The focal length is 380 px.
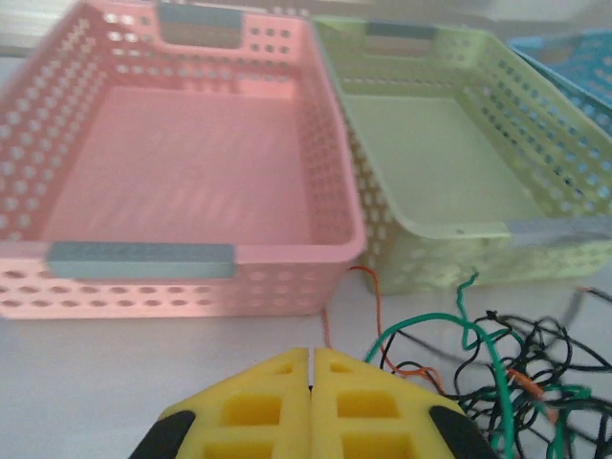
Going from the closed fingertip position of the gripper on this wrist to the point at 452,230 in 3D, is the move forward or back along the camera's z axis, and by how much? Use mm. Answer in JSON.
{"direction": "forward", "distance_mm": 106}

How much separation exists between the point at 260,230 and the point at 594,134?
0.277 metres

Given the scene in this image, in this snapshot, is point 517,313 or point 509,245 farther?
point 517,313

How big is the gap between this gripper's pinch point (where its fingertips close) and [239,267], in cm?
8.6

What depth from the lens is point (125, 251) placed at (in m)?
0.163

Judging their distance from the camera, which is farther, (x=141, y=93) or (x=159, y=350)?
(x=141, y=93)

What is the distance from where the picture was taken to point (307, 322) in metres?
0.244

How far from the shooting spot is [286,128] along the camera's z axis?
37.5 centimetres

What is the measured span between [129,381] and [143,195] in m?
0.143

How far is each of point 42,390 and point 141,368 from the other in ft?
0.161

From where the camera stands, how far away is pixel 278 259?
17.3 centimetres

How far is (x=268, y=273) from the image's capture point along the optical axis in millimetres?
196

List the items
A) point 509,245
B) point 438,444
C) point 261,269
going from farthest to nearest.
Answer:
point 509,245 > point 261,269 > point 438,444

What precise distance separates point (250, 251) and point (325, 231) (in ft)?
0.289

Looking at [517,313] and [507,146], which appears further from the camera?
[507,146]

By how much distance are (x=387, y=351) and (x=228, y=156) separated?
211 millimetres

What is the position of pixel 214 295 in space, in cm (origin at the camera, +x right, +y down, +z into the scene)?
(-5.1, 3.7, 21.0)

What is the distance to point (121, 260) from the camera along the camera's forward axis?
0.160 m

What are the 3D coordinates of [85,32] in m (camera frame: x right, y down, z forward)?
(-0.194, -0.172, 0.326)

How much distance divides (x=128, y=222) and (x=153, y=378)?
11.8 cm

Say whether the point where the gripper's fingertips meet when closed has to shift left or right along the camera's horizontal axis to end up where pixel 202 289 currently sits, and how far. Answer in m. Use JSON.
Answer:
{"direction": "left", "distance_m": 0.058}

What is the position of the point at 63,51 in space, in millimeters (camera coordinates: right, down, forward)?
(-189, -139, 290)

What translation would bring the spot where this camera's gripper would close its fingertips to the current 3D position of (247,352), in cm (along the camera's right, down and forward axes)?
(-3.7, 3.9, 13.3)

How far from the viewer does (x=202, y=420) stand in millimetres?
61

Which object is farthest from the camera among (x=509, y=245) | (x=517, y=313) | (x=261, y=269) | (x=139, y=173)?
(x=139, y=173)

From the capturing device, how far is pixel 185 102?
381mm

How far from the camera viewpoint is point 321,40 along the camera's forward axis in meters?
0.369
